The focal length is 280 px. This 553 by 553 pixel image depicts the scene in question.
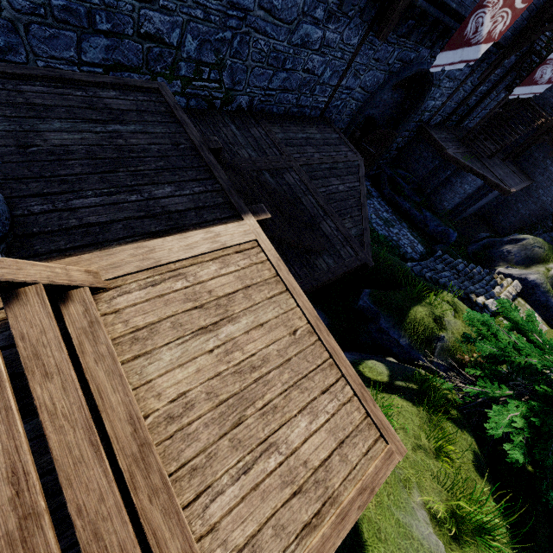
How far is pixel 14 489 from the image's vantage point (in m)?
1.31

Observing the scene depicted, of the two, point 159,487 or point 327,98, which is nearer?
point 159,487

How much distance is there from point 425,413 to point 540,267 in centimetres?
1752

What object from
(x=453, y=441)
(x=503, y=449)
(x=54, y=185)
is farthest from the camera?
(x=503, y=449)

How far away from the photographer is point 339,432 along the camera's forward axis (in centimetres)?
270

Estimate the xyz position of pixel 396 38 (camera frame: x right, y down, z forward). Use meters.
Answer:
(4.27, -8.50, 9.88)

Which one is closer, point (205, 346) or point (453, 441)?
point (205, 346)

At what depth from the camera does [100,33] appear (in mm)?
5520

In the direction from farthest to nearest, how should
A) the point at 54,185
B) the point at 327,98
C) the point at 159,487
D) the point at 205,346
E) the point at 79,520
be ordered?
the point at 327,98
the point at 54,185
the point at 205,346
the point at 159,487
the point at 79,520

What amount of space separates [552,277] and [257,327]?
69.1 ft

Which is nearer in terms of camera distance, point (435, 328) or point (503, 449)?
point (503, 449)

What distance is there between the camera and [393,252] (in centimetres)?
1224

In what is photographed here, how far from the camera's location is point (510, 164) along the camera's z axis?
2084cm

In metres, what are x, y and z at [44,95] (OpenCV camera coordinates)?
(-2.79, -2.18, 3.32)

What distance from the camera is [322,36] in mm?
8219

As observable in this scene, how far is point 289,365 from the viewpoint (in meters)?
2.85

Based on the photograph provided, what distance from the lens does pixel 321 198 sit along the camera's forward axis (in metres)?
8.23

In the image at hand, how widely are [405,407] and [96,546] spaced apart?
5.63 meters

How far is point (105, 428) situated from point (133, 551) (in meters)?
0.72

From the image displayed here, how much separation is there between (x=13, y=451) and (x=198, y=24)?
27.0 ft

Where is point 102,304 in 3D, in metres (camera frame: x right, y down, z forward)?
(-1.52, 0.24, 2.41)

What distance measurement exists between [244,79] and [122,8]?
3370 mm

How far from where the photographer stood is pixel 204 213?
3.40 meters
